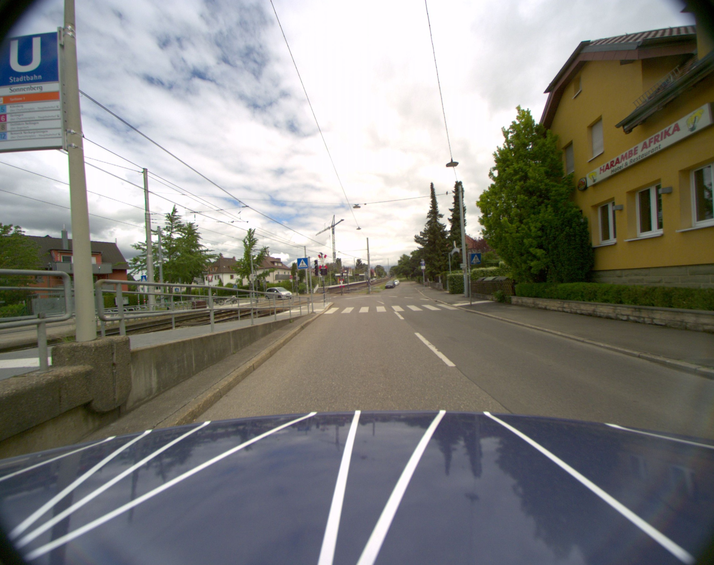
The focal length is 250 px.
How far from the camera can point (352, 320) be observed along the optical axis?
1150 centimetres

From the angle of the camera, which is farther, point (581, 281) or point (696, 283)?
point (581, 281)

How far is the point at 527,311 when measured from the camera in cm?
1117

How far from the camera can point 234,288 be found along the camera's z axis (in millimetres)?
52130

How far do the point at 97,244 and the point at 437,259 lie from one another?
4913cm

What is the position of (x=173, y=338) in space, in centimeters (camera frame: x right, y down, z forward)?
(-428, 124, 582)

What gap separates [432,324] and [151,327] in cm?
837

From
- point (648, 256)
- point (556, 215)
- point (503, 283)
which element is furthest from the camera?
point (503, 283)

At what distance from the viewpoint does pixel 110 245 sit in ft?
123

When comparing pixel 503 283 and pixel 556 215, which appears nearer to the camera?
pixel 556 215

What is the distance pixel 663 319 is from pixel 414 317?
739 centimetres

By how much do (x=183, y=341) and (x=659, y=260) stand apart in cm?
1276

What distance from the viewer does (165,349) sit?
415 centimetres

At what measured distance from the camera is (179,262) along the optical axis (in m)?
28.9

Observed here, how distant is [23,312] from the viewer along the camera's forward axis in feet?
59.6

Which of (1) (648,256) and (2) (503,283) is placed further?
(2) (503,283)

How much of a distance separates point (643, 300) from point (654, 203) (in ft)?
9.97

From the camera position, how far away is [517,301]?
1264cm

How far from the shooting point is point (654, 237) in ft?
25.2

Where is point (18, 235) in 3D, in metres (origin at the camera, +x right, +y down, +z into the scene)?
(-28.99, -4.22, 21.40)

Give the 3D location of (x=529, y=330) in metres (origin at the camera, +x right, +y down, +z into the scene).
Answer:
(5.37, 1.41, 7.88)

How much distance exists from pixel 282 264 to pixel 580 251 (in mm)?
73841

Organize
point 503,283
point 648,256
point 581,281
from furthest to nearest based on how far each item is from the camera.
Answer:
point 503,283 > point 581,281 > point 648,256
